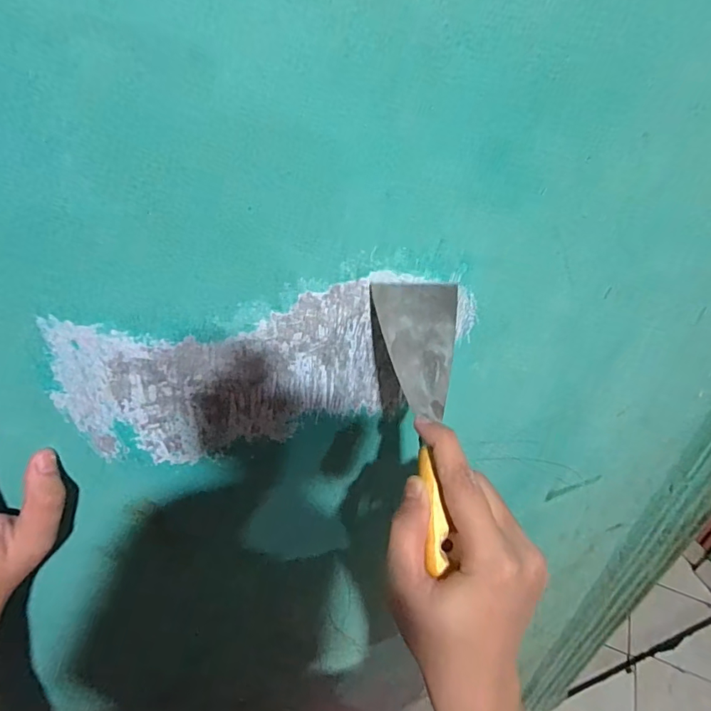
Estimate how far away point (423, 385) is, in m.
0.265
